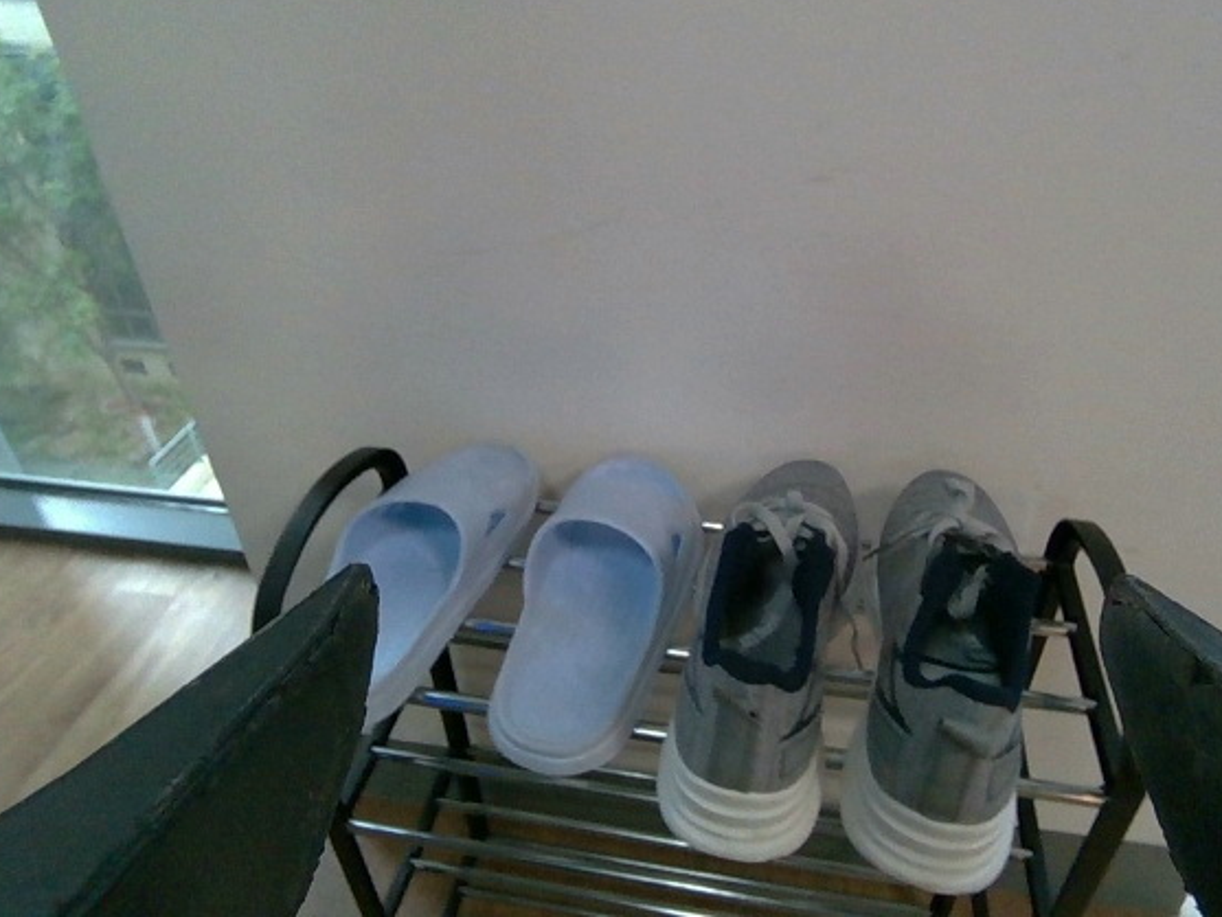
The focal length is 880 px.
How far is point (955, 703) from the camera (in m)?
0.370
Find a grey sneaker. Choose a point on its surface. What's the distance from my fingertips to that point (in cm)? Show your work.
Where the fingertips would meet: at (738, 597), depth ≈ 10.0 cm
Grey sneaker: at (935, 753), depth ≈ 37.5 cm
Forward = object depth − fingertip depth = 37.5 − 10.0 = 27.5 cm
Right of the fingertips ≈ 10.7 cm
Down from the fingertips ≈ 13.0 cm
Distance = √(forward² + right² + down²) = √(27.5² + 10.7² + 13.0²) = 32.2 cm
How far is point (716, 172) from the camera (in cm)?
51.1
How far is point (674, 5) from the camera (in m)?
0.469
